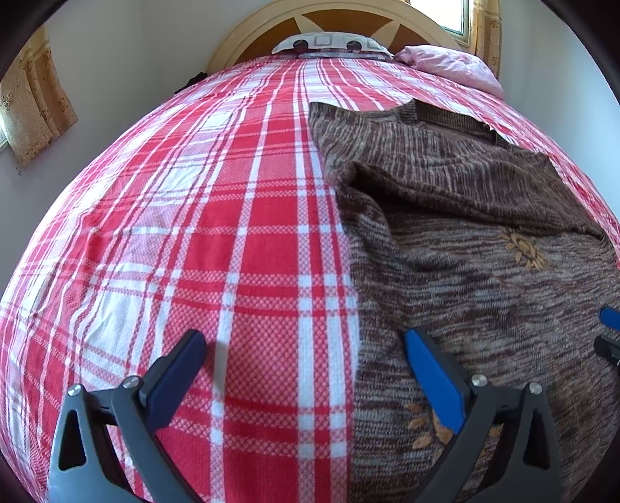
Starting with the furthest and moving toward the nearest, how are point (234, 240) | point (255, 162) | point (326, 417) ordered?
1. point (255, 162)
2. point (234, 240)
3. point (326, 417)

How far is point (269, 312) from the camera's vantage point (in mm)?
115

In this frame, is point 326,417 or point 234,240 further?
point 234,240

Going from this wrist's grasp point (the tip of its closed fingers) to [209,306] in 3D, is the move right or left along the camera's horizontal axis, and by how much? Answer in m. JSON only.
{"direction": "left", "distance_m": 0.050}

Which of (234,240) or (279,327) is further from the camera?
(234,240)

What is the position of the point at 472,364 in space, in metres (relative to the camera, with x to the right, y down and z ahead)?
(0.089, 0.053, 0.093)

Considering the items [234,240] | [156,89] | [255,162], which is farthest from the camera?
[156,89]

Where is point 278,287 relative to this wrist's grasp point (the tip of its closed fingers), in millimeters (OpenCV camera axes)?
(-13, -22, -7)

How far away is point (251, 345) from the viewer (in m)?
0.10

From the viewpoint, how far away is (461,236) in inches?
5.06

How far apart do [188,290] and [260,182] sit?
0.337ft

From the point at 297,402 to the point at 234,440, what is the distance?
33 mm

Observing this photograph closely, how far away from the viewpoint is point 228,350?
103 millimetres

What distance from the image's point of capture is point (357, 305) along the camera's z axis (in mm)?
114

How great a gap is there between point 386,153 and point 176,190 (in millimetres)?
189

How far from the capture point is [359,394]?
0.09 meters

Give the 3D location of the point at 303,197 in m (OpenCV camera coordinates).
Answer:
(0.000, -0.047, 0.164)

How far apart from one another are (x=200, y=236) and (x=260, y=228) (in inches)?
1.65

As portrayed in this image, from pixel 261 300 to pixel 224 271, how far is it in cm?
2.9

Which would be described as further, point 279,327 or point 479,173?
point 479,173

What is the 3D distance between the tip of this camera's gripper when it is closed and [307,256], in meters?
0.04

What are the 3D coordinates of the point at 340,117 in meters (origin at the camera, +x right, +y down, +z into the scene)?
(0.039, -0.154, 0.213)

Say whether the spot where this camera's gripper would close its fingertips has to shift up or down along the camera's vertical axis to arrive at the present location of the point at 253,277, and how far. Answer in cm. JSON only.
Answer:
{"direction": "up", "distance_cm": 2.7}

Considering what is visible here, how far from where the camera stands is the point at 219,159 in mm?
212

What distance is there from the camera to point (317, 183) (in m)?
0.17

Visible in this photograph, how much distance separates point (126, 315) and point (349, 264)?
139mm

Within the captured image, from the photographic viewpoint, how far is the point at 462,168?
15.1cm
